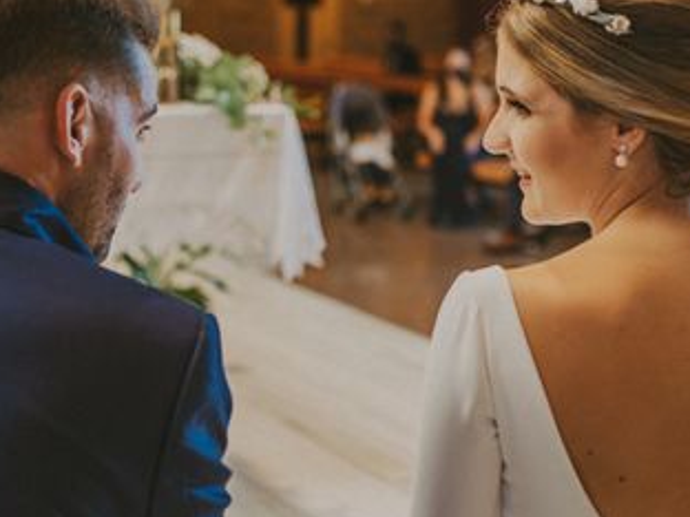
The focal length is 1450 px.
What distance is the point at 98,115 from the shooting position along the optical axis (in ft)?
4.94

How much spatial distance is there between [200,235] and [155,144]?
1.02ft

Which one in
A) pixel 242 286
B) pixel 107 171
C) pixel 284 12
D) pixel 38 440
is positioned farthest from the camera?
pixel 284 12

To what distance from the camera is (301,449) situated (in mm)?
5005

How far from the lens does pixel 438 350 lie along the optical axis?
160cm

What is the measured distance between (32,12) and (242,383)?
4.48 metres

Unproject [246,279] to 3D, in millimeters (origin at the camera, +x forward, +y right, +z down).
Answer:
(8082, -551, 117)

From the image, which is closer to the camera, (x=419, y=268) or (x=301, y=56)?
(x=419, y=268)

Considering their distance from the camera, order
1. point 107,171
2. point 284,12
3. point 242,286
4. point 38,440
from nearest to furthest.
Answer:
1. point 38,440
2. point 107,171
3. point 242,286
4. point 284,12

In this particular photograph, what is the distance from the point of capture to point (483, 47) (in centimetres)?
1068

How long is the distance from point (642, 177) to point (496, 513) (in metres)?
0.41

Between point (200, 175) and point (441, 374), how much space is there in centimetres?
267

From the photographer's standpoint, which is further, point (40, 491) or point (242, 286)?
point (242, 286)

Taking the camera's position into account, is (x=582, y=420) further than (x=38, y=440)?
Yes

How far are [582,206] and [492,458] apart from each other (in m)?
0.32

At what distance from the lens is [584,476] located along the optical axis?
5.12ft

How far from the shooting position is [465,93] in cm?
1088

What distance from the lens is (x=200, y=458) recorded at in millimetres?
1320

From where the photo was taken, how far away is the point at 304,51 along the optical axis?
19885mm

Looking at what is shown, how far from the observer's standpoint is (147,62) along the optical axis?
1.58 metres

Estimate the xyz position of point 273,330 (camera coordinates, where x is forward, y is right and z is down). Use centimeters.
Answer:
(688, -34, 34)

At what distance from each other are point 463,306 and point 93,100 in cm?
45

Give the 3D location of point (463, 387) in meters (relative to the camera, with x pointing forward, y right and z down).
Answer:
(1.56, 0.13, 0.14)
